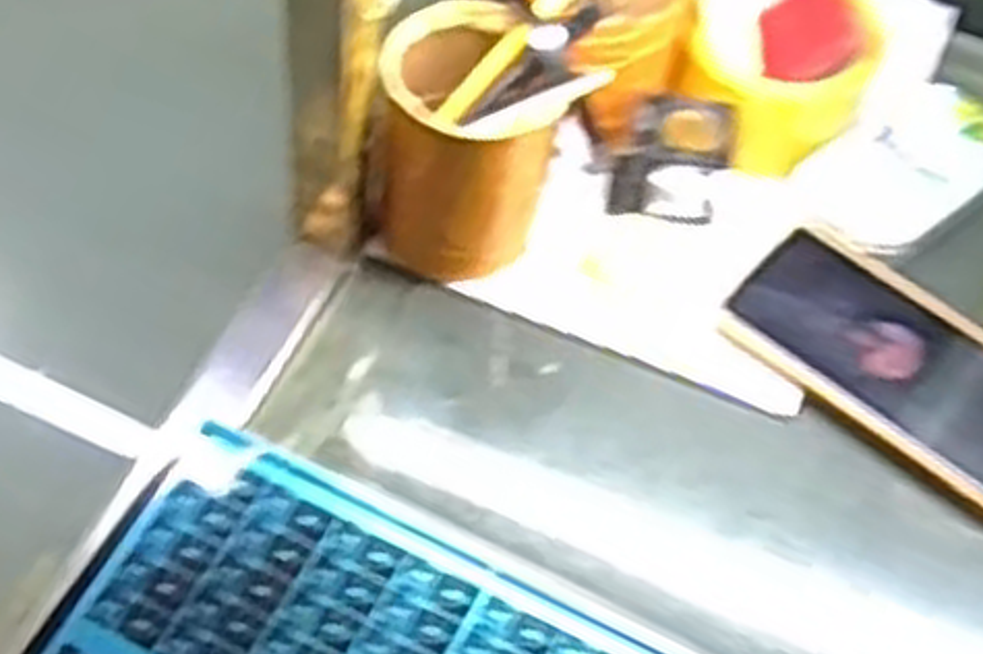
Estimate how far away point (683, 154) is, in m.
0.693
